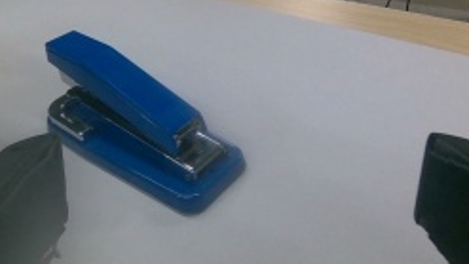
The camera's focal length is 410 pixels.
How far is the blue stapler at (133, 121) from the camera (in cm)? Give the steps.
Actual size: about 5.9 cm
Edges: (102, 166), (161, 84)
Apparent size = sqrt((161 - 102)^2 + (166 - 84)^2) = 101 px
Distance = focal length * actual size / apparent size = 410 * 5.9 / 101 = 24.0 cm
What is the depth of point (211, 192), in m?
0.209
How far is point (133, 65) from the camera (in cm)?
23.1
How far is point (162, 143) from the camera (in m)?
0.213
